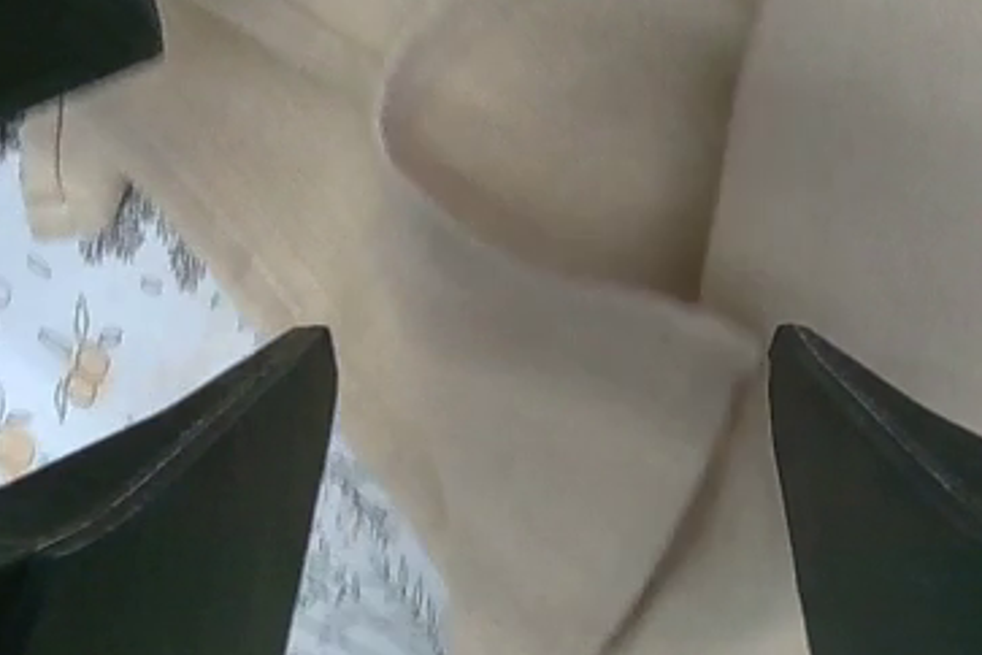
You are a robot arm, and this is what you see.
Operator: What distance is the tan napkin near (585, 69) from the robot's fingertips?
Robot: 2.6 in from the fingertips.
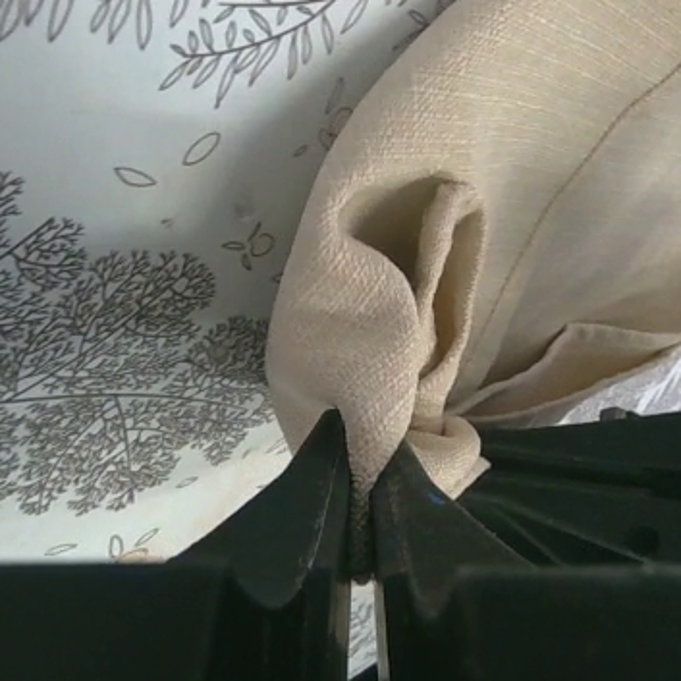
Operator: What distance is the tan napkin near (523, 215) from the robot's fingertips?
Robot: 3.5 in from the fingertips.
